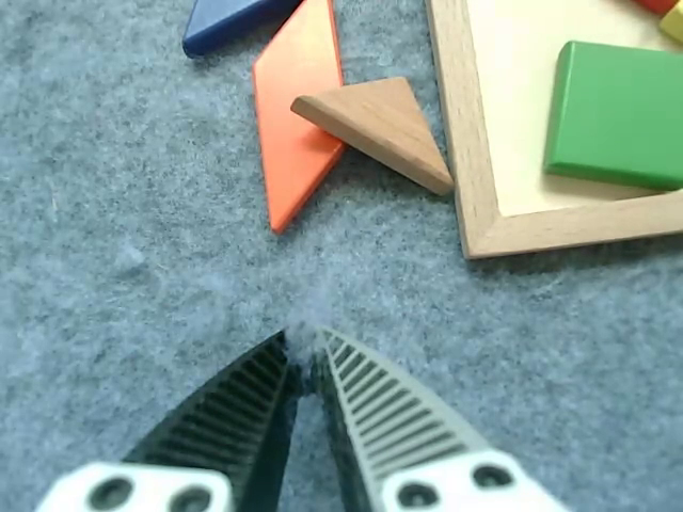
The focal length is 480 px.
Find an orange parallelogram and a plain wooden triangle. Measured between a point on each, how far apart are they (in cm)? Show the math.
Orange parallelogram: at (297, 121), depth ≈ 13.0 cm
Plain wooden triangle: at (375, 123), depth ≈ 12.1 cm
Difference in the image plane ≈ 2.1 cm
Depth difference = 13.0 − 12.1 = 0.9 cm
Straight-line distance = √(difference in the image plane² + depth difference²) = √(2.1² + 0.9²) = 2.3 cm
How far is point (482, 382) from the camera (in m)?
0.128
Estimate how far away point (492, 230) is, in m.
0.123
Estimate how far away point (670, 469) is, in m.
0.121
